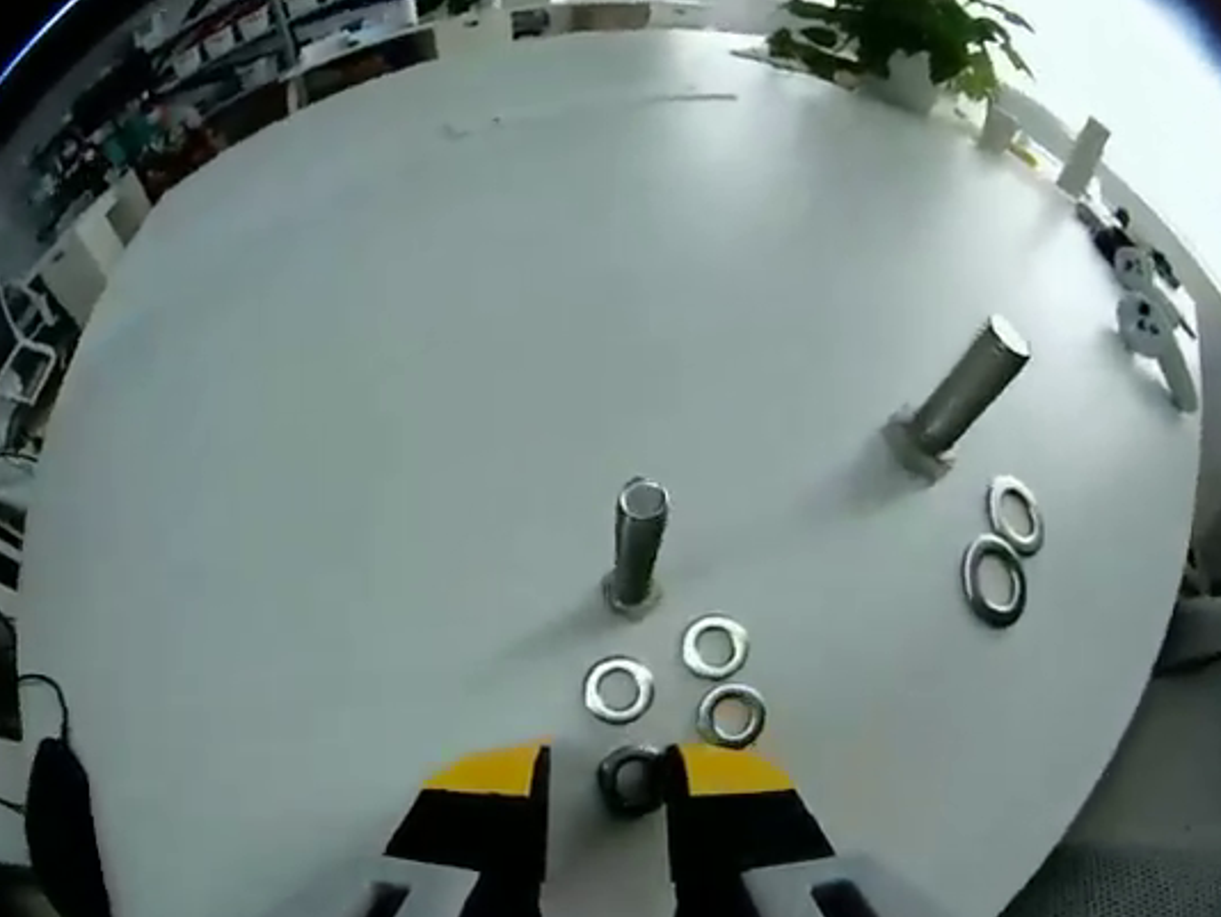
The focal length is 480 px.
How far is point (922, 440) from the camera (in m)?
0.149
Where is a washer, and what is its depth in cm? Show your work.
Location: (709, 625)
Endpoints: (715, 616), (715, 678)
Span in pixels = 678 − 616 = 62 px
True span ≈ 1.8 cm
Depth = focal length × true span / span in pixels = 480 × 1.8 / 62 = 13.9 cm
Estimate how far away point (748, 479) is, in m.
0.155
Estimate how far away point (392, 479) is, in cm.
15.9
